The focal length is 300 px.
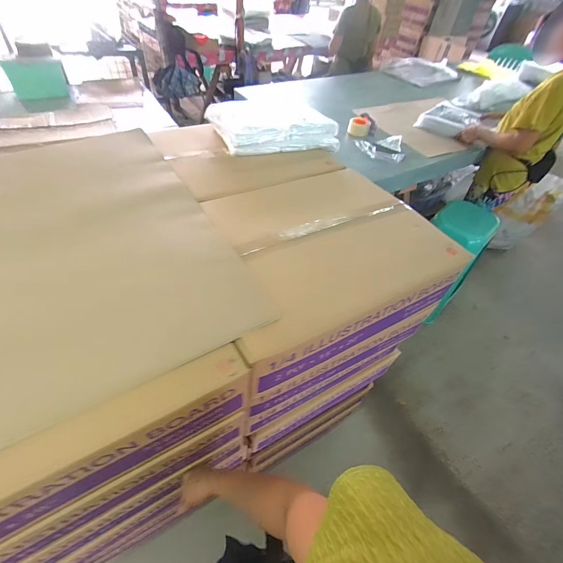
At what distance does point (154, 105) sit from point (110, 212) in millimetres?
2261

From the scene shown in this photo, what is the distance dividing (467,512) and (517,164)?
1.77 metres

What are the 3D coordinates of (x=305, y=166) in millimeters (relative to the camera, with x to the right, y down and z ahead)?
(66, -327, 891)

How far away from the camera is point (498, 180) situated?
1.80 metres

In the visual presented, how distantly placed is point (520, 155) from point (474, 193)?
34.0 cm

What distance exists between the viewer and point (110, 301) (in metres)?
0.68

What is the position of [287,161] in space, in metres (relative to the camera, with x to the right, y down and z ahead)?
(0.016, -0.343, 0.898)

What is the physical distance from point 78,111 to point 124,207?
135.8cm

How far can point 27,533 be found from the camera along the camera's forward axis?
394mm

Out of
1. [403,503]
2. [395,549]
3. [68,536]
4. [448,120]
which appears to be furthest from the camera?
[448,120]

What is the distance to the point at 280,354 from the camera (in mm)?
470

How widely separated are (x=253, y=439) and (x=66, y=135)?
1.46 m

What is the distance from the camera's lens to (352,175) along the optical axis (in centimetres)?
86.8

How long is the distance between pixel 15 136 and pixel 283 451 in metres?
1.71

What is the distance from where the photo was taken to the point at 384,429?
1.72 meters

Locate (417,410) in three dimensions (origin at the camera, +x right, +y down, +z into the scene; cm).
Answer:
(73.0, 69.8, 163.2)

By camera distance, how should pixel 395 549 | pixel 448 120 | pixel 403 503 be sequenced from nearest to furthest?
1. pixel 395 549
2. pixel 403 503
3. pixel 448 120

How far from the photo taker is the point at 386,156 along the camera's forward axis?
158.5 cm

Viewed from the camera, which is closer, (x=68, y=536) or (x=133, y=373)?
(x=68, y=536)

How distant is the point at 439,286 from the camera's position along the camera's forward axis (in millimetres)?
658

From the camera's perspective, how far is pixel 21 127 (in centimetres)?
136.2

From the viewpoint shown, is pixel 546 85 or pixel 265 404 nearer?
pixel 265 404

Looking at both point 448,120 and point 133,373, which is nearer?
point 133,373
